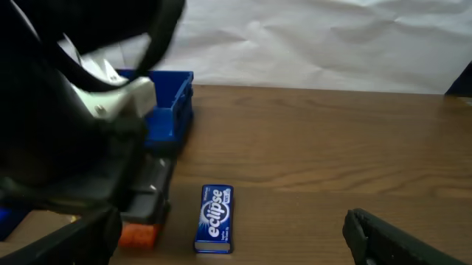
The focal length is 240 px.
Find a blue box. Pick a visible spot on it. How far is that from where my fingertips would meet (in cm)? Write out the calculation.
Where the fingertips would meet: at (235, 208), depth ≈ 9.9 cm
Blue box: at (214, 242), depth ≈ 24.0 cm
Forward = object depth - fingertip depth = 24.0 - 9.9 = 14.1 cm
Right of the fingertips ≈ -2.1 cm
Down from the fingertips ≈ 7.7 cm
Straight-line distance = √(forward² + right² + down²) = √(14.1² + (-2.1)² + 7.7²) = 16.2 cm
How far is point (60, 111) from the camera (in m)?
0.12
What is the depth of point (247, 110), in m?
0.51
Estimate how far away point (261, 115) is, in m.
0.49
